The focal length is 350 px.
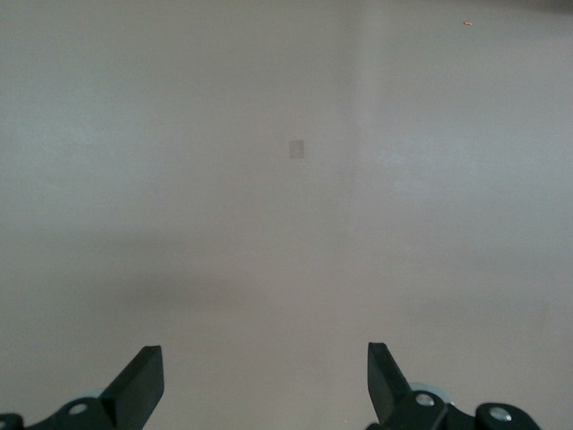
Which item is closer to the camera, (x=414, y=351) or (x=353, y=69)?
(x=353, y=69)

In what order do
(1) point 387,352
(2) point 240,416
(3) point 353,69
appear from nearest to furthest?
(1) point 387,352 → (3) point 353,69 → (2) point 240,416

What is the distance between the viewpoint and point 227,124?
0.55m

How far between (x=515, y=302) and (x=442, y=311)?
0.13 m

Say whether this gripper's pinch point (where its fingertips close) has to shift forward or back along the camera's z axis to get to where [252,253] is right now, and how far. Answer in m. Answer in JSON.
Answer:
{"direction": "forward", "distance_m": 0.407}

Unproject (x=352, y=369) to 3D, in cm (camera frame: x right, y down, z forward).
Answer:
(10.8, 25.9, 59.3)

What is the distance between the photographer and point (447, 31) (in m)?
0.55

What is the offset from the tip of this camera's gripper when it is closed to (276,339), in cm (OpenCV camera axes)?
(-1.2, 14.2, 42.0)

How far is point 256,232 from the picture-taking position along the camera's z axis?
1.865ft

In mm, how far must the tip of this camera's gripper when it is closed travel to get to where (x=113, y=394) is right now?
69

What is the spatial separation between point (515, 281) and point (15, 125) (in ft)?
2.82

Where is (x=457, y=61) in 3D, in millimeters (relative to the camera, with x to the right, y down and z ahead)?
(271, -255, 557)

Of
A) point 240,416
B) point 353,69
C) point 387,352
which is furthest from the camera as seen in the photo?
point 240,416

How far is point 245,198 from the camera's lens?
1.849ft

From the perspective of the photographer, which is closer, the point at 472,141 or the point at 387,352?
the point at 387,352

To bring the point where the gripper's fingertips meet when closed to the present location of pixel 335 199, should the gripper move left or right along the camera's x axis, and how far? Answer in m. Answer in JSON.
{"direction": "right", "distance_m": 0.085}

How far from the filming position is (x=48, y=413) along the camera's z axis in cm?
58.1

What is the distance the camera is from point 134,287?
0.57 meters

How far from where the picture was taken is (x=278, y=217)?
1.862 feet

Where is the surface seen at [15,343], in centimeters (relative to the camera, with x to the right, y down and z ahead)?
(-45.3, 20.6, 57.0)

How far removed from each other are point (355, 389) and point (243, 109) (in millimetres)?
507

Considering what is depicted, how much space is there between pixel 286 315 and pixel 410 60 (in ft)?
1.52

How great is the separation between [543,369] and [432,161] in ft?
1.37

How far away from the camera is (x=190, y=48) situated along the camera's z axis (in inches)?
21.31

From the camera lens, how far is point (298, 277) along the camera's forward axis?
0.58 metres

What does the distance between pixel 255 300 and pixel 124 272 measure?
8.64 inches
